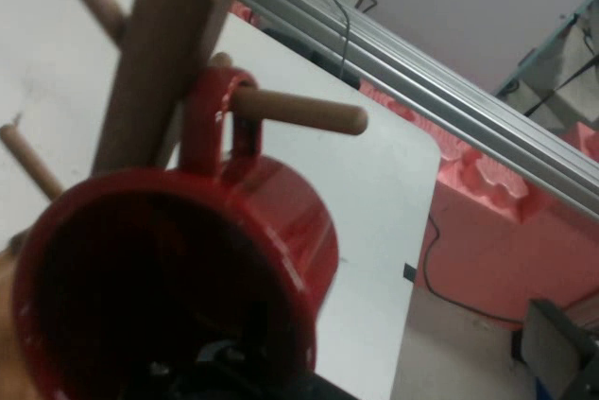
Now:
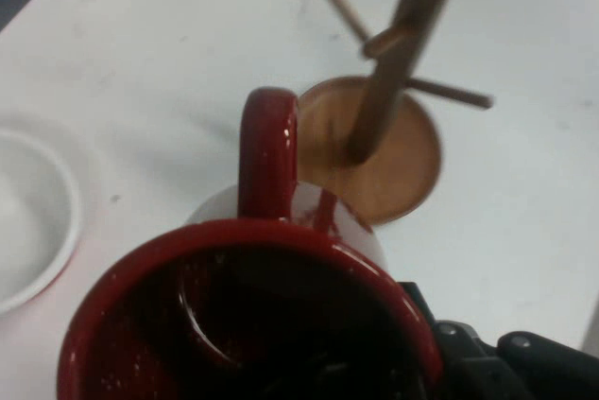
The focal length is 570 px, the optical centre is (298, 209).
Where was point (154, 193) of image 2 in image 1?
out of view
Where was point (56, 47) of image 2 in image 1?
out of view
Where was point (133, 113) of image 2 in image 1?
out of view
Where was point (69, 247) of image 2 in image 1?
out of view
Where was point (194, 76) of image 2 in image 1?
out of view
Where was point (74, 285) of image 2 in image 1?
out of view
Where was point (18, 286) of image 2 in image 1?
out of view
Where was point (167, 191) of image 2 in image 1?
out of view
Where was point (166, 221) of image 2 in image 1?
out of view
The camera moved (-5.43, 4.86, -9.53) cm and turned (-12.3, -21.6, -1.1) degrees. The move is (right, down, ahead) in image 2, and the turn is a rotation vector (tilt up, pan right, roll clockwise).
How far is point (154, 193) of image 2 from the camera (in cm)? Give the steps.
Match in image 1: out of view, so can't triangulate
Estimated depth ≈ 49.2 cm
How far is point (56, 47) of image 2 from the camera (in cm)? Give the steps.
Match in image 1: out of view, so can't triangulate
Estimated depth ≈ 53.2 cm
